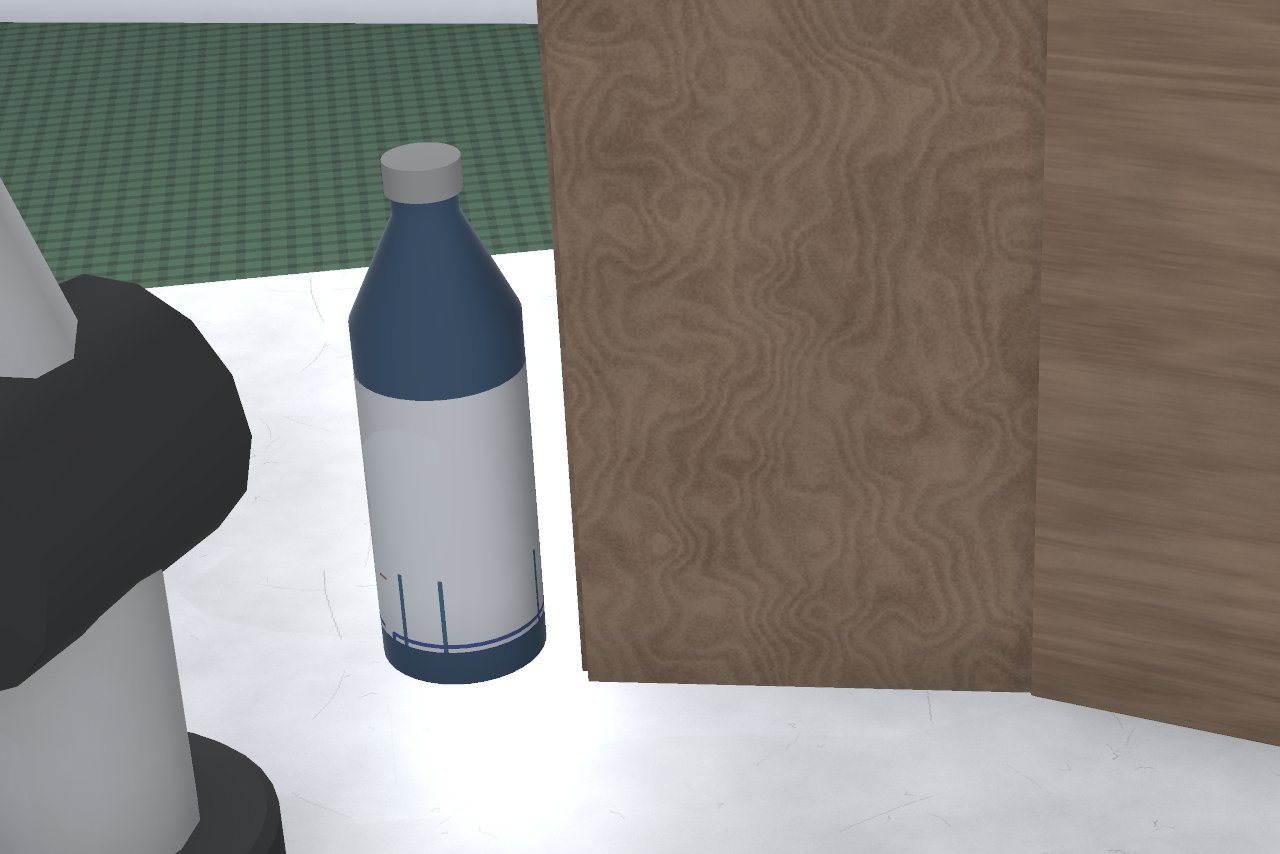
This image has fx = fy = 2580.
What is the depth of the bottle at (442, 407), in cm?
103.8
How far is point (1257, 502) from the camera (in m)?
0.920
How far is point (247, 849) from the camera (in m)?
0.879
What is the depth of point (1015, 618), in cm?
99.1
